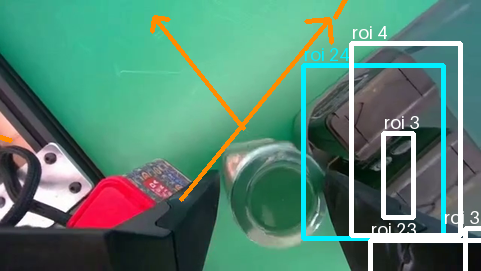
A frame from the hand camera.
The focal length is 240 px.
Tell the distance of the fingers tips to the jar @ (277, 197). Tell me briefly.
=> The gap is 1.0 centimetres.
